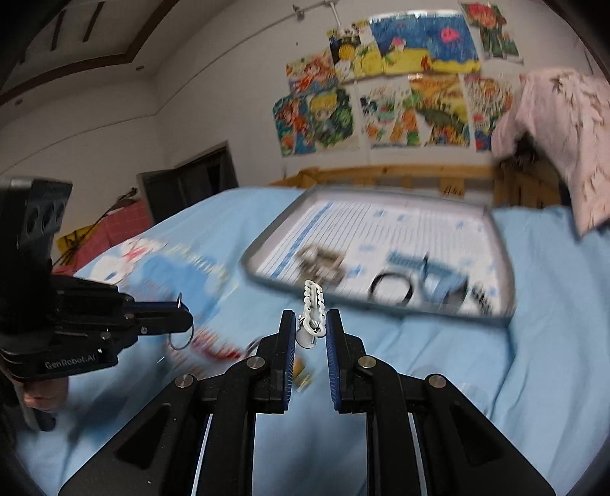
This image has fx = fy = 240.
Could you estimate how far the white scalloped plastic hair clip seen at (312, 306) is from the camera? Use a full sentence.
The picture puts the white scalloped plastic hair clip seen at (312, 306) at a depth of 13 cm.
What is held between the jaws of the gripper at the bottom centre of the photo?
A white, braided-looking clip
How far do you reckon point (283, 262) is from the white scalloped plastic hair clip seen at (312, 306)? Use a full sentence.
distance from point (283, 262) to the white scalloped plastic hair clip seen at (312, 306) is roughly 22 cm
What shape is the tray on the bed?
It is a rectangle with rounded corners.
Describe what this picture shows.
A black gripper holds a small white item over a bed with a light blue cover, where a tray holds several small items, with another gripper at the left and colourful children's pictures on the wall behind.
